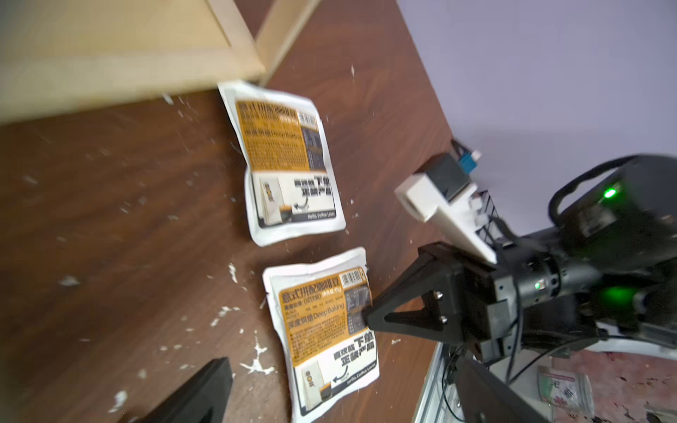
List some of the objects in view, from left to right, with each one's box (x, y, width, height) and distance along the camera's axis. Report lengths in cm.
1. light wooden frame: [0, 0, 321, 123]; 13.8 cm
2. white coffee packet: [218, 81, 128, 165]; 19.2 cm
3. white coffee packet: [263, 247, 116, 176]; 19.4 cm
4. clear plastic jar: [538, 366, 56, 51]; 53.2 cm

